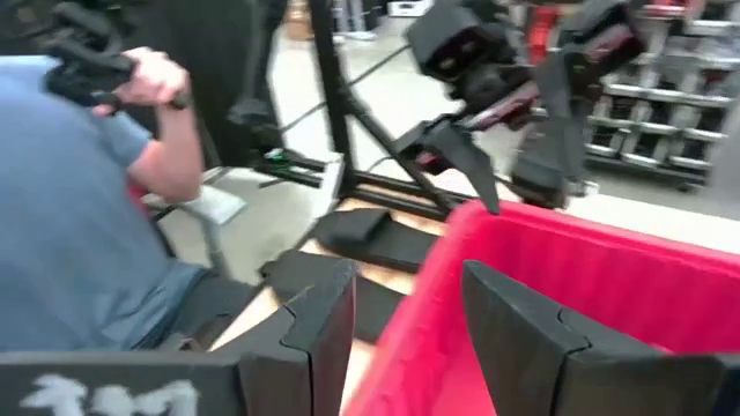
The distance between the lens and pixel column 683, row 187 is 1871 millimetres.
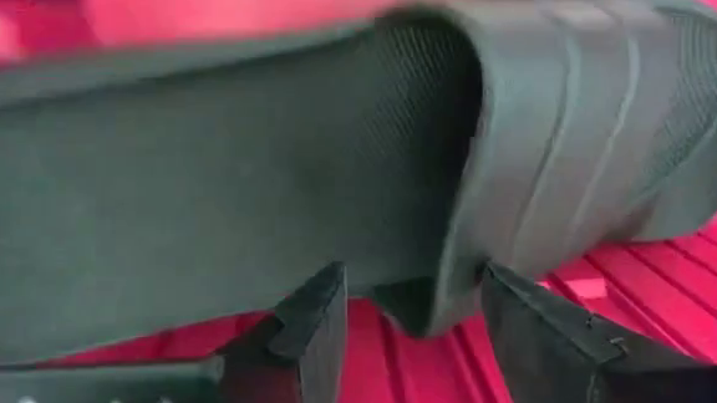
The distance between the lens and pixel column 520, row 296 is 80 millimetres.
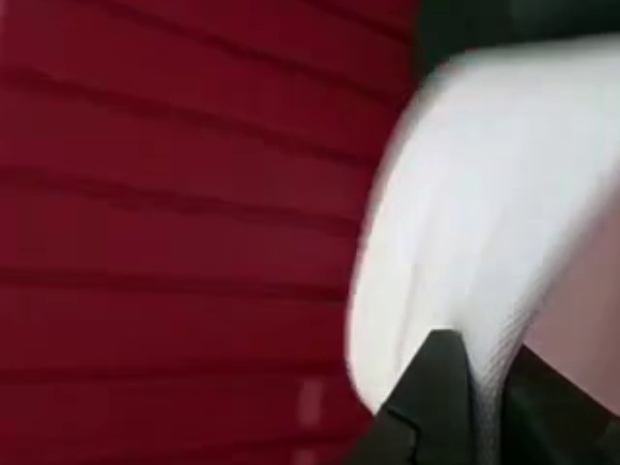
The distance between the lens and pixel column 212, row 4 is 258 millimetres.
